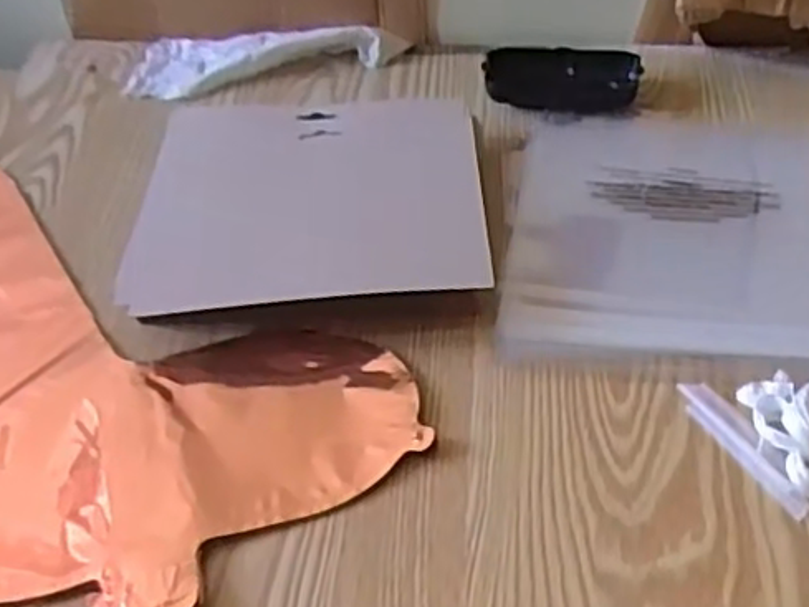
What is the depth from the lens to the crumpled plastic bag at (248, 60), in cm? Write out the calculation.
Edge pixels: (128, 72), (382, 53)
Real size across the view: about 19.3 cm
Size in pixels = sqrt((382 - 128)^2 + (72 - 53)^2) = 255 px
Focal length: about 970 px
Depth = focal length * real size / size in pixels = 970 * 19.3 / 255 = 73.4 cm
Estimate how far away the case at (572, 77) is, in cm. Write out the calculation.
Edge pixels: (483, 74), (640, 82)
Real size across the view: about 11.2 cm
Size in pixels = sqrt((640 - 483)^2 + (82 - 74)^2) = 157 px
Depth = focal length * real size / size in pixels = 970 * 11.2 / 157 = 69.2 cm
